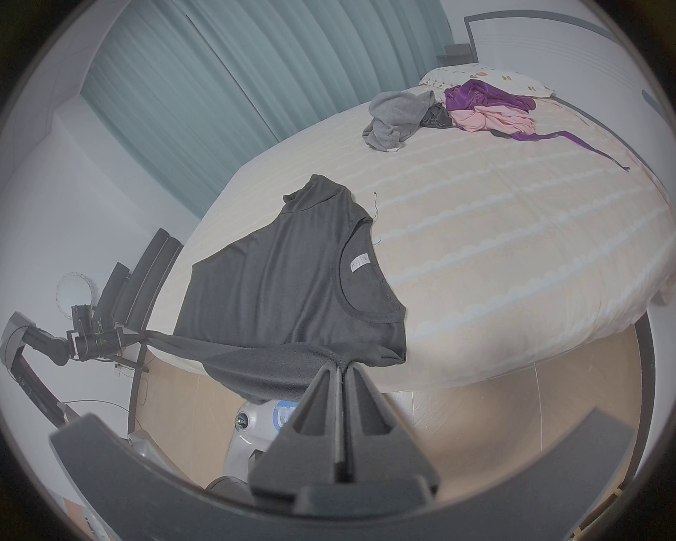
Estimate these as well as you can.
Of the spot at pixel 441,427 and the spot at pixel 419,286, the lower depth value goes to the spot at pixel 419,286.
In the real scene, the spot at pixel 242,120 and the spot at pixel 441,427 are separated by 230.0 centimeters, point to point.
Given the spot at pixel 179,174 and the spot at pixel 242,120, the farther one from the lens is the spot at pixel 179,174.
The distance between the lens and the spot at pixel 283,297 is 30.1 centimeters.
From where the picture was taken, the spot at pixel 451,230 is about 23.9 centimeters away.
